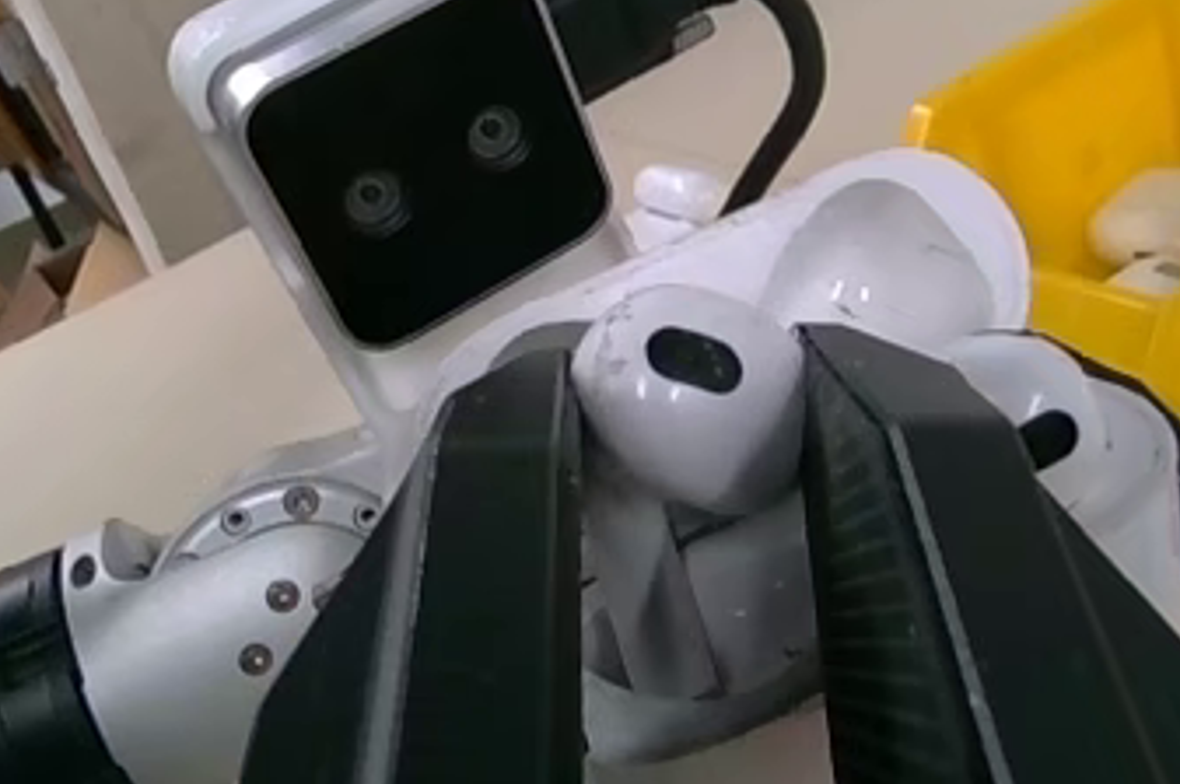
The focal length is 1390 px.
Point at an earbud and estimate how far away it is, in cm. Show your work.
Pixel: (684, 372)
Edge pixels: (686, 288), (686, 502)
Apparent size = 502 - 288 = 214 px
Real size ~ 1.5 cm
Depth = focal length * real size / apparent size = 1390 * 1.5 / 214 = 9.7 cm
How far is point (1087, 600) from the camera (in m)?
0.067
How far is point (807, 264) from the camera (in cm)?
12.4
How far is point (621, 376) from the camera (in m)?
0.093
